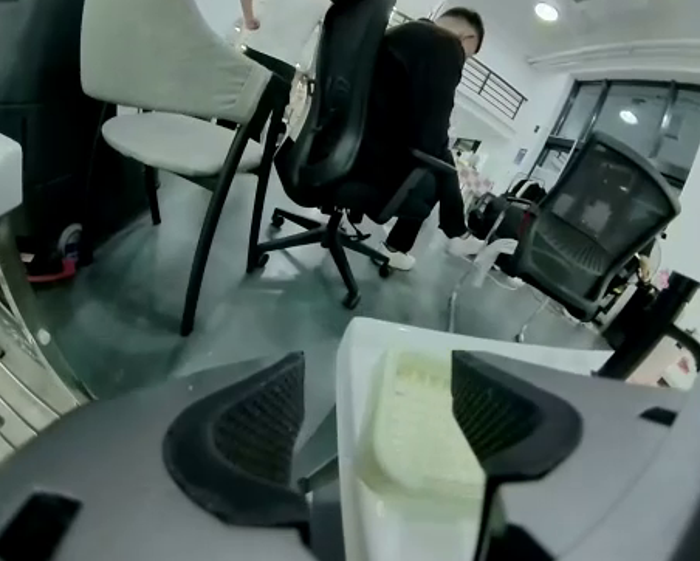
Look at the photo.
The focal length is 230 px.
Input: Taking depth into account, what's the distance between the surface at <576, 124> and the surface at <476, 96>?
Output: 2442 mm
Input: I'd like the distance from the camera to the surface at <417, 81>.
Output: 457 mm
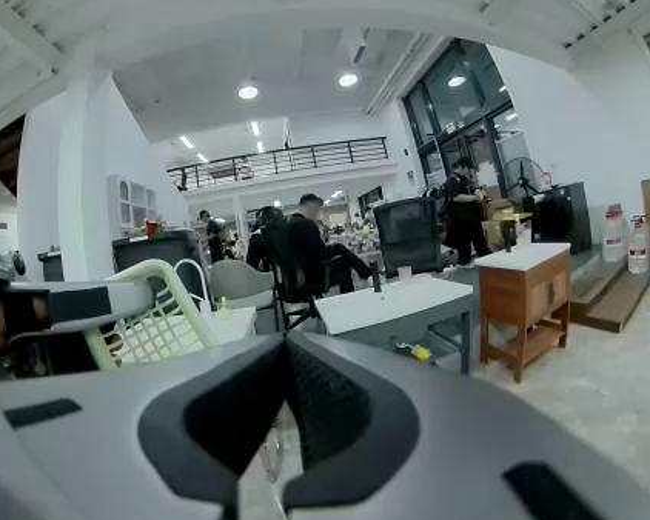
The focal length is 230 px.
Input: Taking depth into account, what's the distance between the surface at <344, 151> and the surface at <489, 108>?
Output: 3938 mm
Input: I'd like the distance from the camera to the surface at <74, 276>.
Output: 883 mm
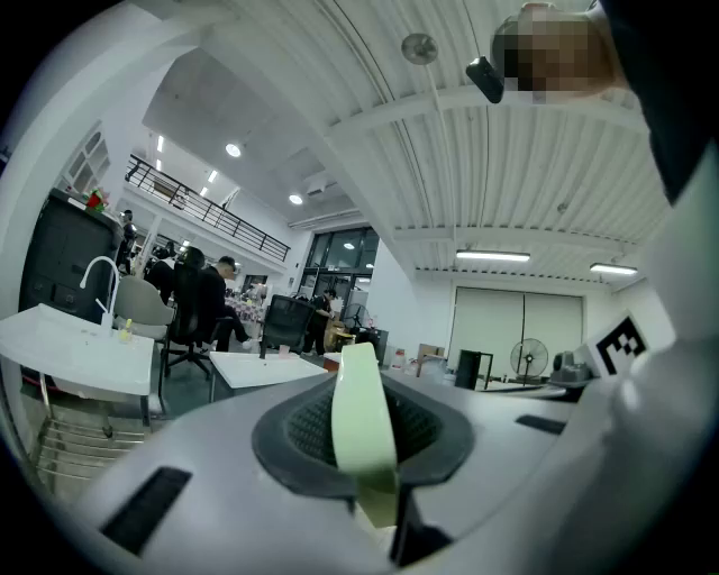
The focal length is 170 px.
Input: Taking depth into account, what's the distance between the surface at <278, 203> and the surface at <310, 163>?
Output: 2516 mm
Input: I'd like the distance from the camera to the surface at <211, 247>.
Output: 4761 mm
